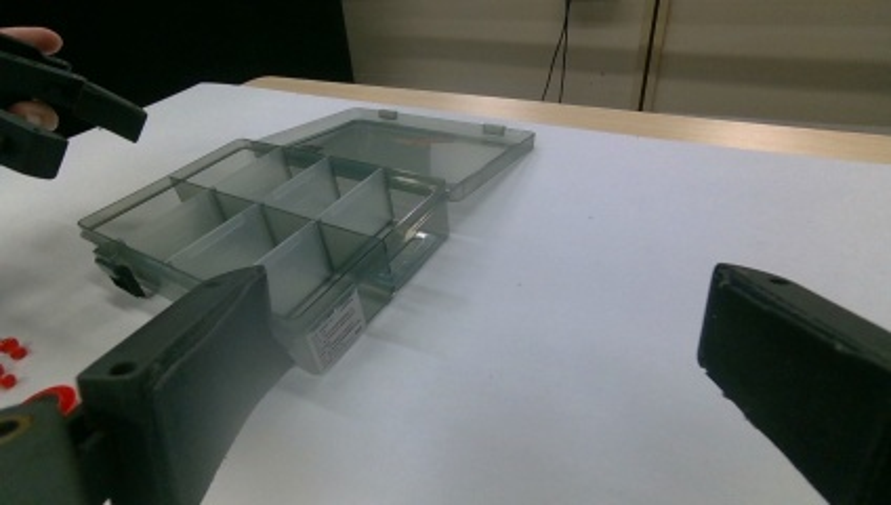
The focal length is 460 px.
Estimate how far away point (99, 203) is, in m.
0.387
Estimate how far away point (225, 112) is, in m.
0.529
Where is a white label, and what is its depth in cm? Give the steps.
Pixel: (339, 331)
Edge pixels: (315, 353), (360, 308)
Size in the image = sqrt((360 - 315)^2 + (353 - 308)^2) = 64 px
Physical size ≈ 3.1 cm
Distance from the camera = focal length * physical size / size in the image = 460 * 3.1 / 64 = 22.3 cm
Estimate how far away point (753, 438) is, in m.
0.175
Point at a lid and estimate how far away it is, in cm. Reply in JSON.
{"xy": [457, 152], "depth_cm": 38.1}
